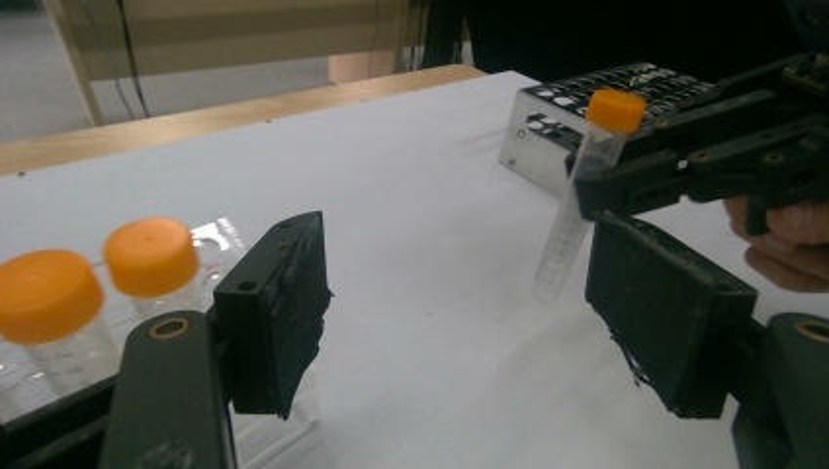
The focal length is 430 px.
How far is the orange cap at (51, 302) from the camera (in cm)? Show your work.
Real size ≈ 2.1 cm
Endpoints: (51, 251), (51, 341)
Size in the image = 341 − 251 = 90 px
Distance from the camera = focal length × real size / size in the image = 430 × 2.1 / 90 = 10.0 cm
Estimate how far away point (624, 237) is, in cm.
8.9
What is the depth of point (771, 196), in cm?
15.4
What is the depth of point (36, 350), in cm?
9.8
